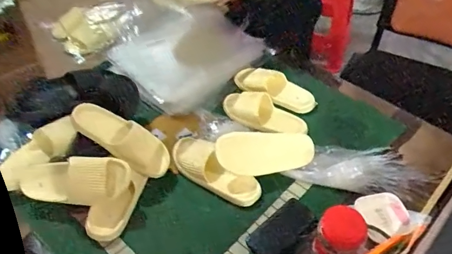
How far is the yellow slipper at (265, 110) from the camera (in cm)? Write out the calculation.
Opposite edges: (223, 100), (308, 128)
Real size parallel to the image plane: about 24.6 cm
Size in pixels = sqrt((308 - 223)^2 + (128 - 100)^2) = 89 px
Focal length: about 420 px
Depth = focal length * real size / size in pixels = 420 * 24.6 / 89 = 116.1 cm
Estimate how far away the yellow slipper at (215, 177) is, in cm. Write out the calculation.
Opposite edges: (175, 143), (257, 200)
Real size parallel to the image plane: about 24.3 cm
Size in pixels = sqrt((257 - 175)^2 + (200 - 143)^2) = 100 px
Depth = focal length * real size / size in pixels = 420 * 24.3 / 100 = 102.1 cm
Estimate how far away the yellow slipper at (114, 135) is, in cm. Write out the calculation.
Opposite edges: (75, 107), (168, 167)
Real size parallel to the image plane: about 26.1 cm
Size in pixels = sqrt((168 - 75)^2 + (167 - 107)^2) = 111 px
Depth = focal length * real size / size in pixels = 420 * 26.1 / 111 = 98.8 cm
